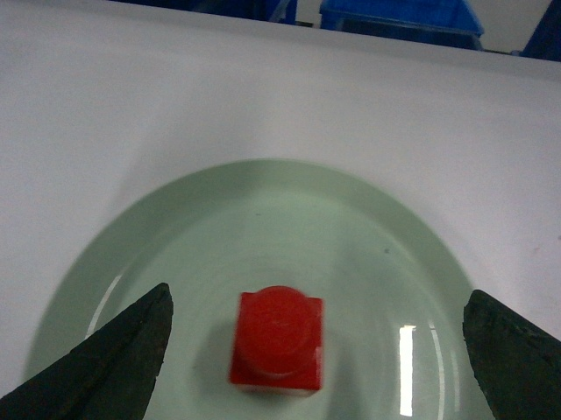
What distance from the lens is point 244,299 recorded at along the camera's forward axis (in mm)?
120

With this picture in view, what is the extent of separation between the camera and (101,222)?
0.183 m

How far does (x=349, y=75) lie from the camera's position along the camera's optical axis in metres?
0.259

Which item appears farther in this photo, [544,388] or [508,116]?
[508,116]

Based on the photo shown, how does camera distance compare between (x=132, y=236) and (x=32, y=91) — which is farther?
(x=32, y=91)

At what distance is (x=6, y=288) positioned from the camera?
0.530 ft

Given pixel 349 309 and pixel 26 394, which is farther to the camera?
pixel 349 309

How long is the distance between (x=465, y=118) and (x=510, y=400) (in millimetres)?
204

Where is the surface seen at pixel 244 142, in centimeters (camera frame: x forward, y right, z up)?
(21.7, -2.6, 4.6)

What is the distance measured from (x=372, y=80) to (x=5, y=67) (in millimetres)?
266

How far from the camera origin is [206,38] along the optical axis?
27.8cm

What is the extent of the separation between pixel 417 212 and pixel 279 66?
0.153 m

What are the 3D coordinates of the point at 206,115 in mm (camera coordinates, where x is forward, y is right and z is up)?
(229, -53, 66)

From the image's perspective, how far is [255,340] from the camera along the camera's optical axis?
0.322ft

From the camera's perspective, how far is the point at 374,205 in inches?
7.09

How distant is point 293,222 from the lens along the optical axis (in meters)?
0.181

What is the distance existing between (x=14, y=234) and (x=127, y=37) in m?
0.181
